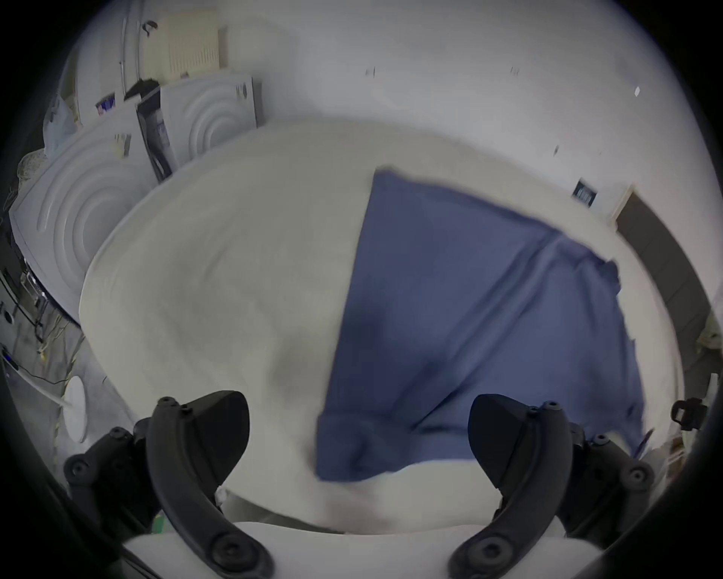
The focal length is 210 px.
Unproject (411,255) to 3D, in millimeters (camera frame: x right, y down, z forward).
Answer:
(63, -44, 263)

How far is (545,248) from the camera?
1.023ft

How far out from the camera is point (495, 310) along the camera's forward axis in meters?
0.226

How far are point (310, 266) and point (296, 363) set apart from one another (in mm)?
111

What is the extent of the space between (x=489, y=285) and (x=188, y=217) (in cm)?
49.9

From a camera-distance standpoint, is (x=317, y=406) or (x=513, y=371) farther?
(x=513, y=371)

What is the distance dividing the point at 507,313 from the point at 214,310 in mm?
343

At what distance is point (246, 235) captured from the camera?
0.873ft

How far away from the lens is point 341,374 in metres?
0.176

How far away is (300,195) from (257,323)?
9.16 inches

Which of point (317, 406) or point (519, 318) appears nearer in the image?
point (317, 406)

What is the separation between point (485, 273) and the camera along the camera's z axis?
0.258 m

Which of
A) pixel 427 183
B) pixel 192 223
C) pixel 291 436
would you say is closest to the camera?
pixel 291 436

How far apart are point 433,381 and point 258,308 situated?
18.4cm

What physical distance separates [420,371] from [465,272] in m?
0.146

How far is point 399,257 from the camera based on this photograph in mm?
259

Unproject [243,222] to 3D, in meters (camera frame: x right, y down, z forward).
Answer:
(-0.178, -0.102, 0.283)

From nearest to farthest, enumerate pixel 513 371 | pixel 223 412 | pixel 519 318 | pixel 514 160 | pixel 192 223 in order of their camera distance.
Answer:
pixel 223 412, pixel 513 371, pixel 519 318, pixel 192 223, pixel 514 160

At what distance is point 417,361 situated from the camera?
0.186 meters

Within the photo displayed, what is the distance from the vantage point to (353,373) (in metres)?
0.177

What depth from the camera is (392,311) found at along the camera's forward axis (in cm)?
21.5

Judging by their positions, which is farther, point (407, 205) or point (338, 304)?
point (407, 205)

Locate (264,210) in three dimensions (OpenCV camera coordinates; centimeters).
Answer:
(-15.2, -12.5, 30.0)
